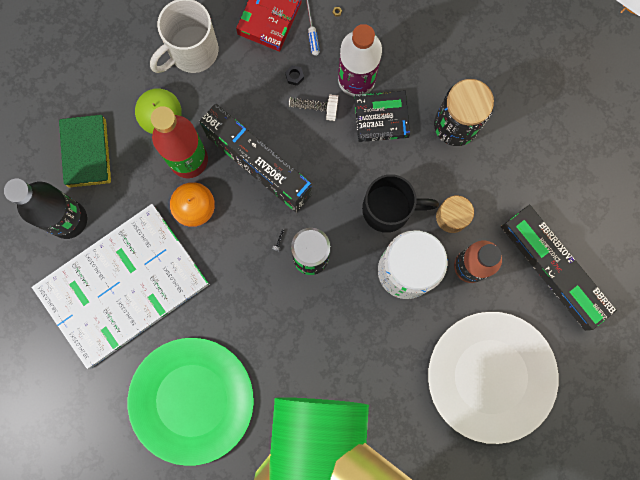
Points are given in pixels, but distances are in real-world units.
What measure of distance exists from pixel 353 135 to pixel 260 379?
15.52 inches

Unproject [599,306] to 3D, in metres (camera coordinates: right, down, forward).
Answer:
(0.405, 0.096, 1.270)

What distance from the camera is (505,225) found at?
129.6 cm

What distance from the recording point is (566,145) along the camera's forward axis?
134.2 centimetres

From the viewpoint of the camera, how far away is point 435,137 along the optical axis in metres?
1.342

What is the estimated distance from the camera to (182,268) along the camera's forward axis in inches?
50.81

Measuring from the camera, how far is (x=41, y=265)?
4.302 ft

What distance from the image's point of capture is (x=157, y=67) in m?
1.298

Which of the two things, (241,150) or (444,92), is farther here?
(444,92)

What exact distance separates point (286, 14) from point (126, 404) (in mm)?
632

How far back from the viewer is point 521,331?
129.0cm

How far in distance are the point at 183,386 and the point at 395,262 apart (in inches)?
14.63

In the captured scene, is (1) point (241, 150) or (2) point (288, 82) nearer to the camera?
(1) point (241, 150)

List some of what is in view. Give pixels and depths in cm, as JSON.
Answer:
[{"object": "plate", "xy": [493, 377], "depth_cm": 129.1}, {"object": "mug", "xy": [184, 32], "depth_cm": 135.7}]

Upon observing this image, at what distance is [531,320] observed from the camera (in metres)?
1.306

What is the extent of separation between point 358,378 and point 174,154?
422mm

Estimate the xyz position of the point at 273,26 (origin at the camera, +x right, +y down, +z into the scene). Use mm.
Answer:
(-71, -325, 1334)
